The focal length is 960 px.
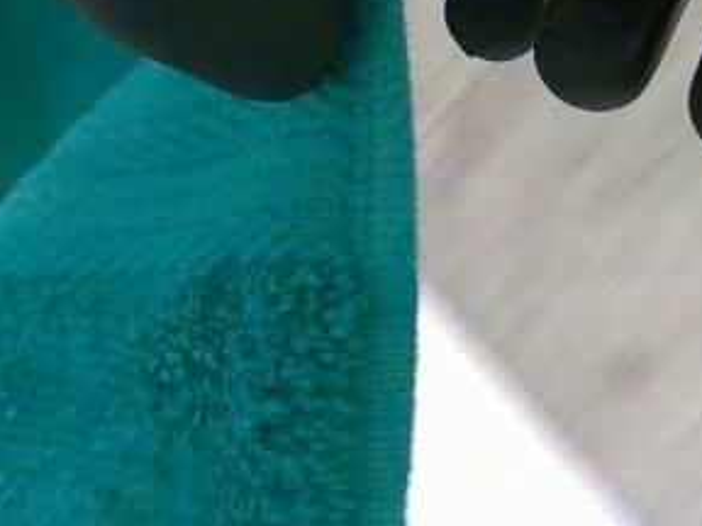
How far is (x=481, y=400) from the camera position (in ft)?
1.993

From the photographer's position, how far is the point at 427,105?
63.8 cm

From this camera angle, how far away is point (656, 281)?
573 millimetres

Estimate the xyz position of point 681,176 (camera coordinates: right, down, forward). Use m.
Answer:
(0.199, -0.051, 0.562)

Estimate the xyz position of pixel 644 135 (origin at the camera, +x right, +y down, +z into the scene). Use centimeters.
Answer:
(18.0, -7.8, 57.1)

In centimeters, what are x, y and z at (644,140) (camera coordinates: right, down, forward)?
(18.0, -7.5, 57.1)

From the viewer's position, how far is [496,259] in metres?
0.621

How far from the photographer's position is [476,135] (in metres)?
0.622

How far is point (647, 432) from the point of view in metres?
0.582

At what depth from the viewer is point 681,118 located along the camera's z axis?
0.559 m

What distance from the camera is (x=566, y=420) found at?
1.987 feet

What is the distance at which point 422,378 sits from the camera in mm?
584
